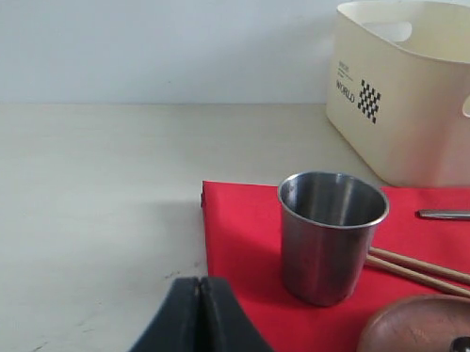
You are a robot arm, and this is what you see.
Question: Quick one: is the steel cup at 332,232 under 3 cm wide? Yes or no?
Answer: no

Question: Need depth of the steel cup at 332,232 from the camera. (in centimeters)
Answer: Looks like 30.1 cm.

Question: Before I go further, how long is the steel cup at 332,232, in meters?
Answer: close to 0.097 m

